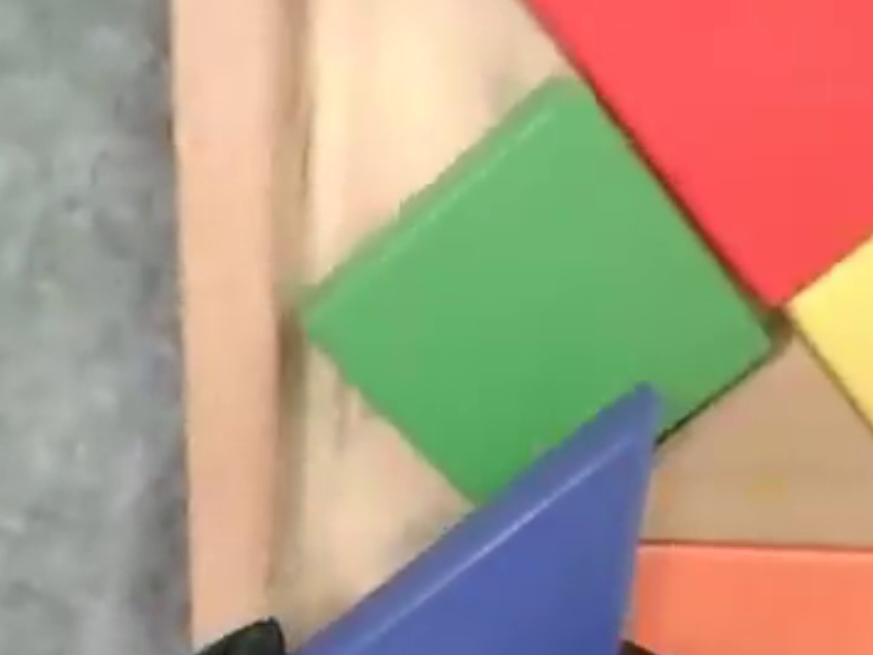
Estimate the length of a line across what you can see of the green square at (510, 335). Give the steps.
Actual span ~ 3.7 cm
Opposite edges: (397, 427), (672, 207)
Span in the image = sqrt((672 - 397)**2 + (427 - 207)**2) = 352 px
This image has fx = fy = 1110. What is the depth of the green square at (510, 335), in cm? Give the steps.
Depth = focal length * actual span / span in the image = 1110 * 3.7 / 352 = 11.7 cm
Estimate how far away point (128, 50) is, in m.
0.11
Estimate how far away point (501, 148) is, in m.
0.11
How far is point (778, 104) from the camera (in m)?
0.11
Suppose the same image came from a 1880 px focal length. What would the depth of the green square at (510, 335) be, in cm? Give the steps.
Depth = focal length * actual span / span in the image = 1880 * 3.7 / 352 = 19.8 cm
